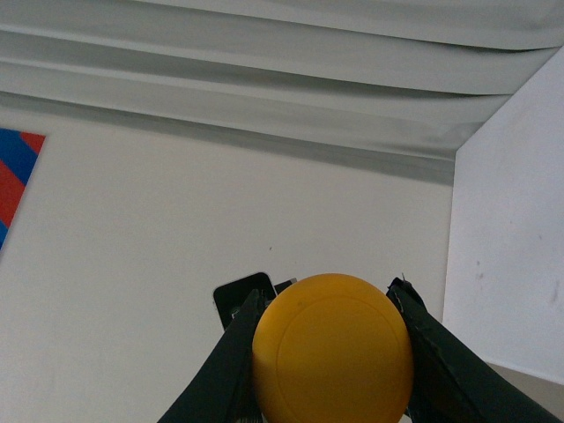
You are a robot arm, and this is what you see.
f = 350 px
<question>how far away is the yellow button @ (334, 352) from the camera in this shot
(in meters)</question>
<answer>0.075 m.</answer>
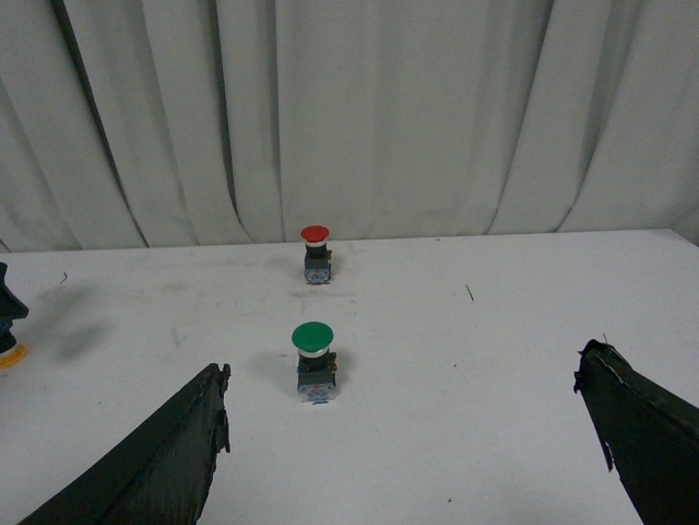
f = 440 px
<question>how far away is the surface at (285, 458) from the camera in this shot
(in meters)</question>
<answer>0.376 m.</answer>
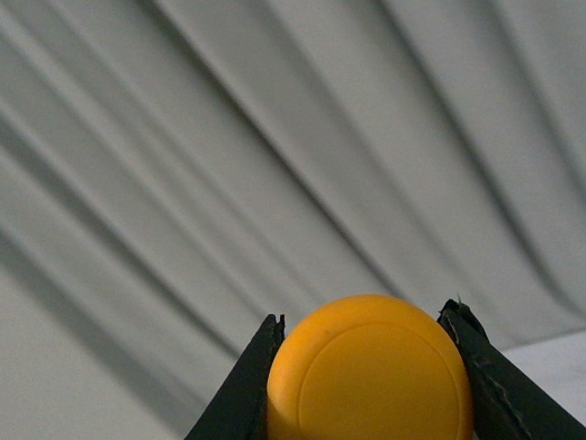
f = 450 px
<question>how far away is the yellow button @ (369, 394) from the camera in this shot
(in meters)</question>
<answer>0.074 m.</answer>
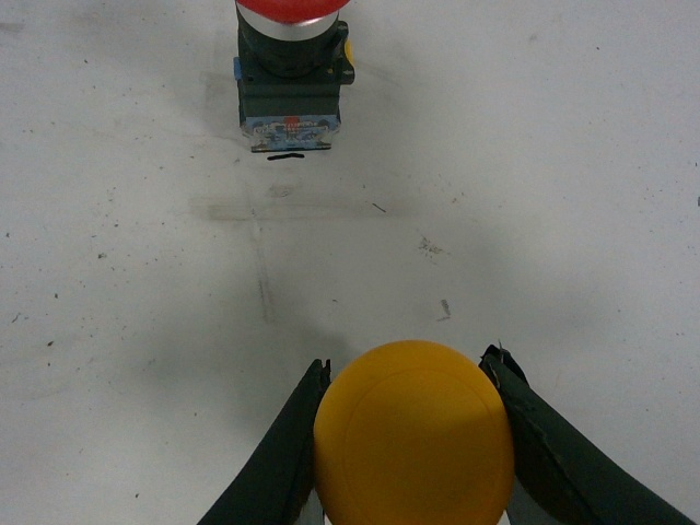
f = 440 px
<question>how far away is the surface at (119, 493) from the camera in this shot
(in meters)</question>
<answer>0.138 m.</answer>
